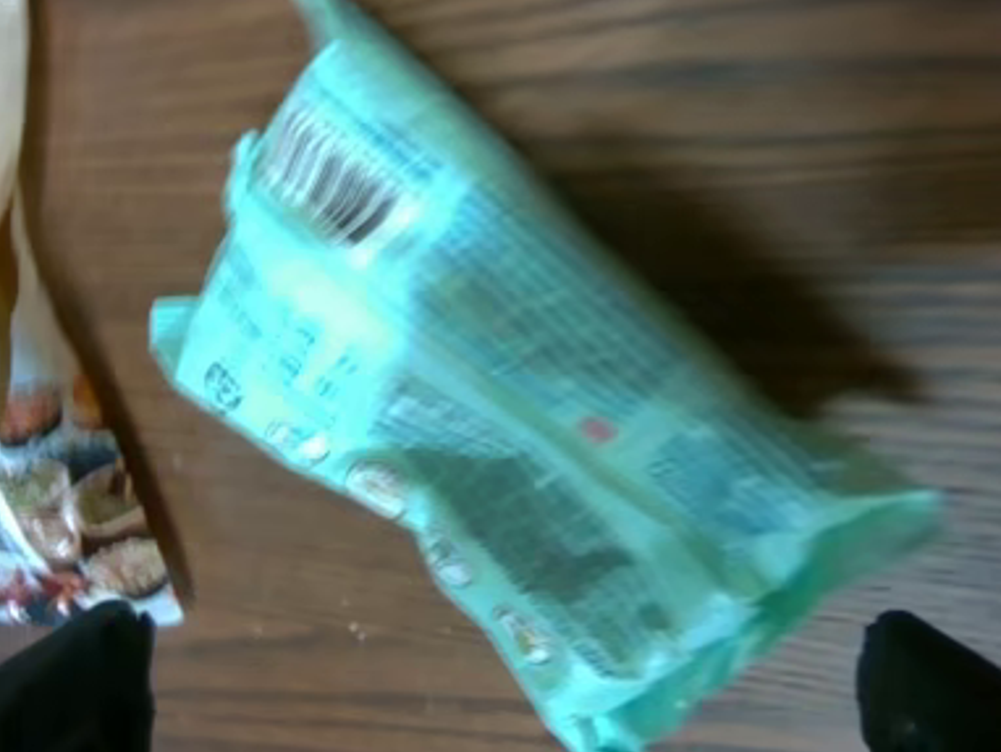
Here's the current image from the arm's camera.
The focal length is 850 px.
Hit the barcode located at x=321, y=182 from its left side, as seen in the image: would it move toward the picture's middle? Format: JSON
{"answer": "yes"}

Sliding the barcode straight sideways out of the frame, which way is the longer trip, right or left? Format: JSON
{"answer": "right"}

